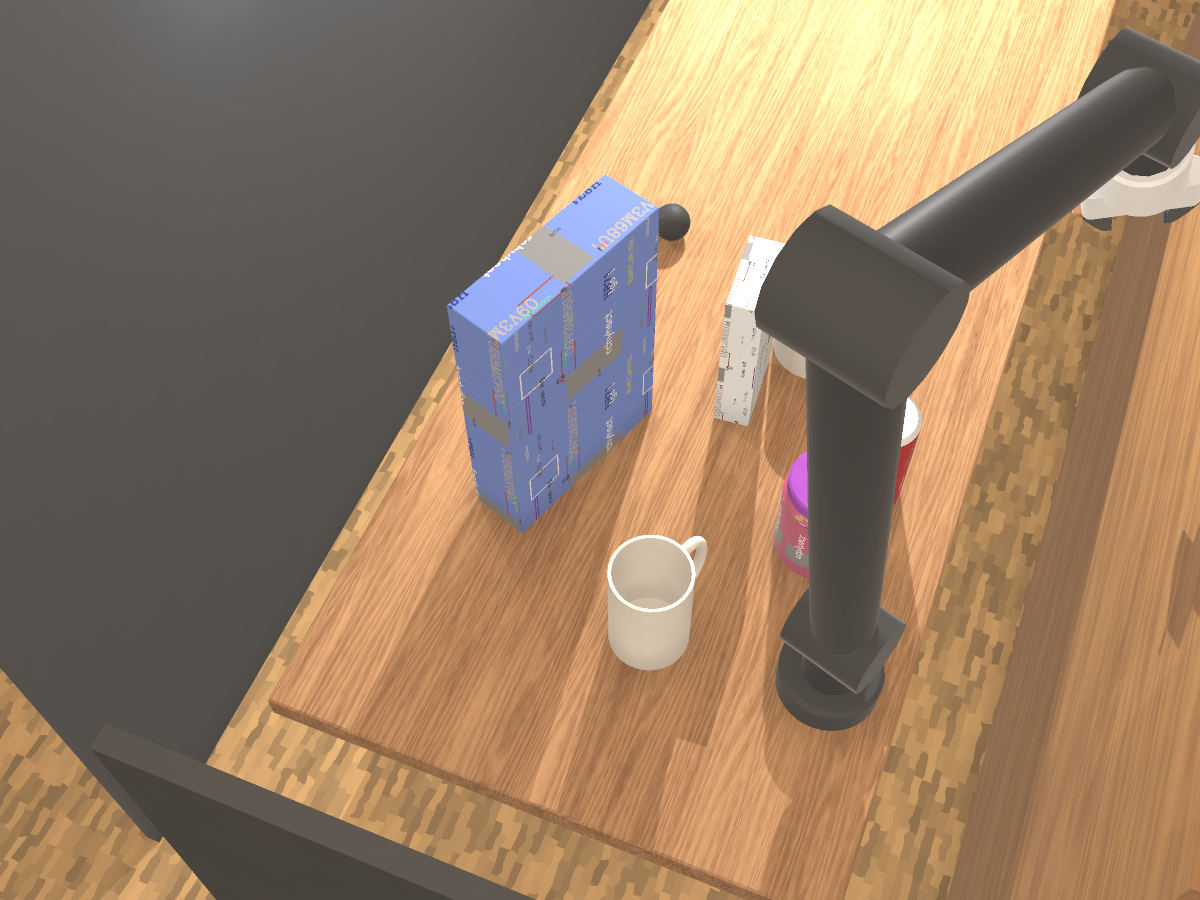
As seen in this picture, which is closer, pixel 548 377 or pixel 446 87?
pixel 548 377

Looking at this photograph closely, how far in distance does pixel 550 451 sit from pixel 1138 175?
21.05 inches

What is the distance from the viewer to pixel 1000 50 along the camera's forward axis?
1.67 meters

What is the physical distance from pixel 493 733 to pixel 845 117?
2.757 feet

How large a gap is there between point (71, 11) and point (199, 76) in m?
0.22

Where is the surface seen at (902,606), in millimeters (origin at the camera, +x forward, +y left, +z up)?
(1260, -274, -142)

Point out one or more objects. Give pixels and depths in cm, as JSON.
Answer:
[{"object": "ball", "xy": [673, 222], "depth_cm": 147.6}]

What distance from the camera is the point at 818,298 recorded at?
0.64 metres

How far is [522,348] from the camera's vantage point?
3.597ft

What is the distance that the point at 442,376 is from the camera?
7.707 feet

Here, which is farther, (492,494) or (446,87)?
(446,87)

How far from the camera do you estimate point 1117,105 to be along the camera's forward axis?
86.3cm

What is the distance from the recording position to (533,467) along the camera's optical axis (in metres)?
1.24

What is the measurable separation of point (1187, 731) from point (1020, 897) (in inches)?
18.67

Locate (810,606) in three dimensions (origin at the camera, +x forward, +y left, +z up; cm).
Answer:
(106.6, -16.1, -12.0)

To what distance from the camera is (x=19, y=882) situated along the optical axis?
6.178ft

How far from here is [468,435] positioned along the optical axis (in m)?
1.24

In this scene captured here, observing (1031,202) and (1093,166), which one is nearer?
(1031,202)
